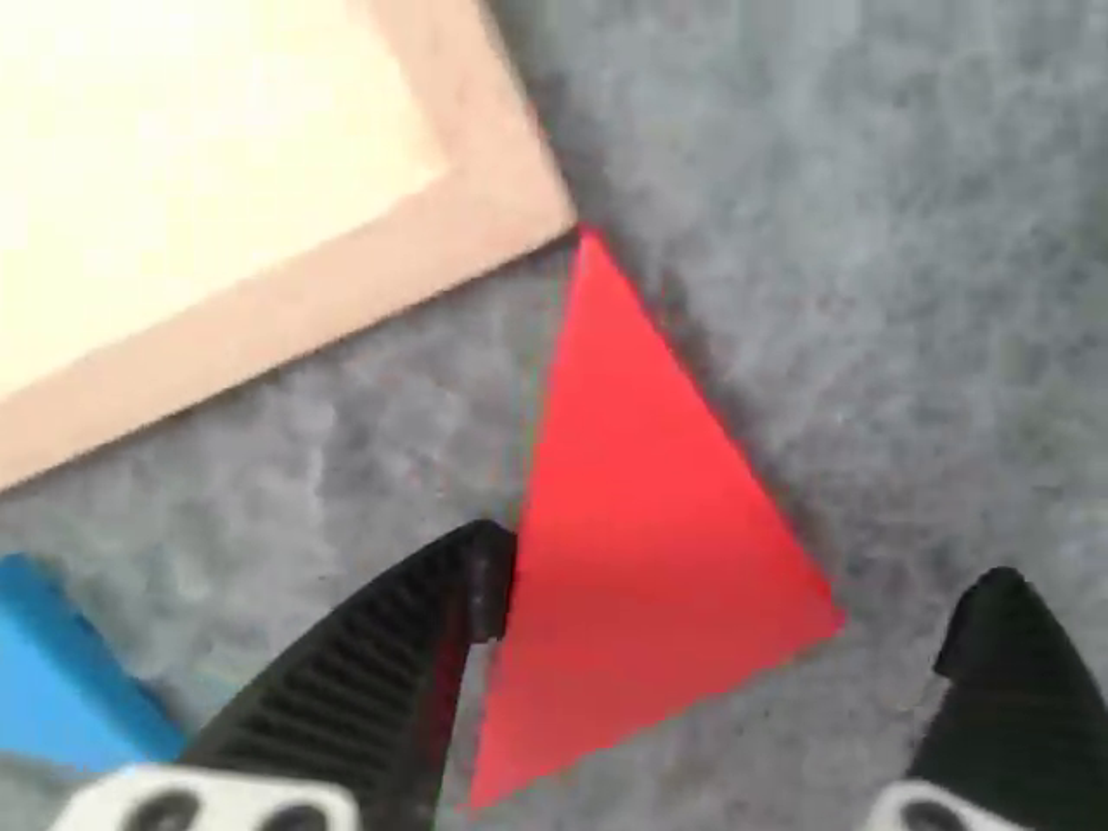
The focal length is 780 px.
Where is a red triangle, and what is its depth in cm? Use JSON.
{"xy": [667, 584], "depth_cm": 10.9}
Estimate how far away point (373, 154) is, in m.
0.086
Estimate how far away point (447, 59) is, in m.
0.077
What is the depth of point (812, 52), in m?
0.086
